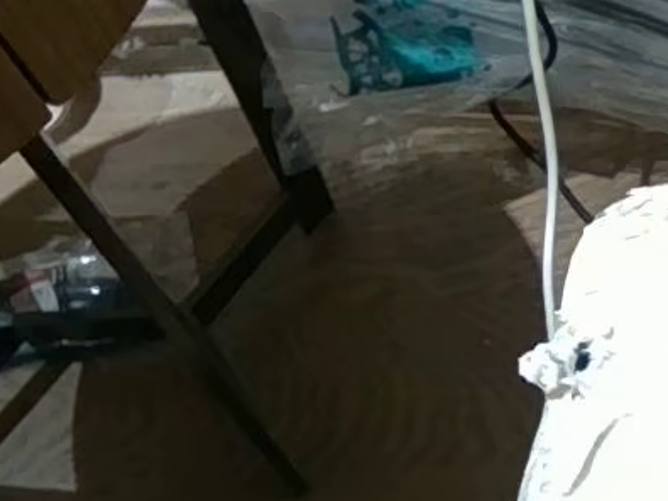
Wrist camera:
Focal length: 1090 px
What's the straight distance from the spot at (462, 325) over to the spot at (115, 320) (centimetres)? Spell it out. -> Twenty-six centimetres.
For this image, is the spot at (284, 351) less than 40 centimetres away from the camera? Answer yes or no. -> No.
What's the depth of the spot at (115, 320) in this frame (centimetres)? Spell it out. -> Eighty-eight centimetres.
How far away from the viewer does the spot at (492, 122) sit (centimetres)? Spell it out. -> Ninety-six centimetres.
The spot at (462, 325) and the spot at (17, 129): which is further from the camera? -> The spot at (462, 325).
